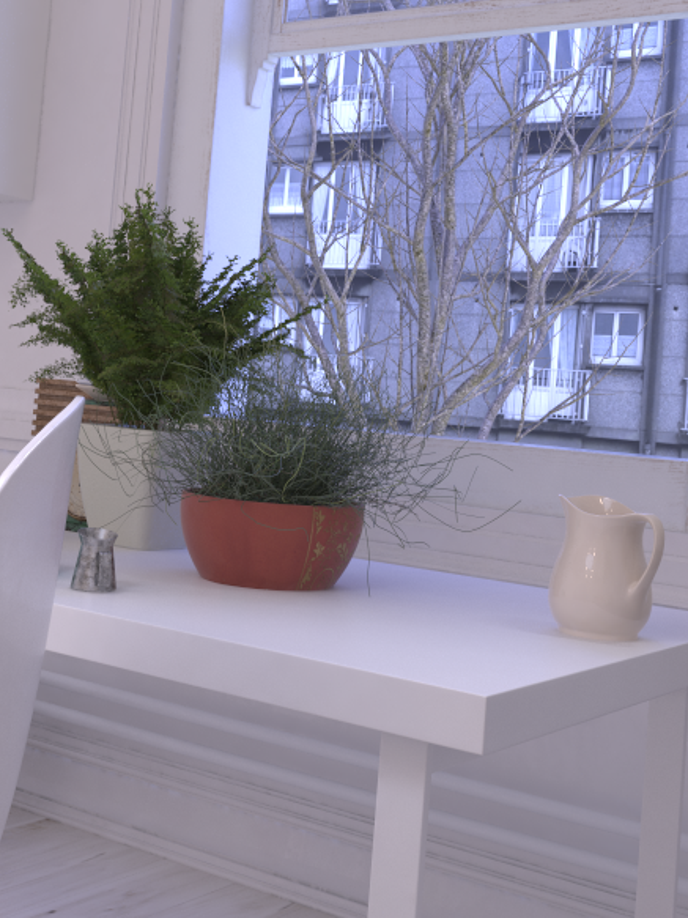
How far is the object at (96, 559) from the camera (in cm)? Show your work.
Opposite edges: (93, 527), (93, 592)
Physical size ≈ 7.4 cm
Size in the image = 592 − 527 = 65 px
Focal length ≈ 1400 px
Distance = focal length × physical size / size in the image = 1400 × 7.4 / 65 = 159.4 cm
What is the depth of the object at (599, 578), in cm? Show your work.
Opposite edges: (606, 496), (606, 641)
Physical size ≈ 16.3 cm
Size in the image = 641 − 496 = 145 px
Distance = focal length × physical size / size in the image = 1400 × 16.3 / 145 = 157.4 cm
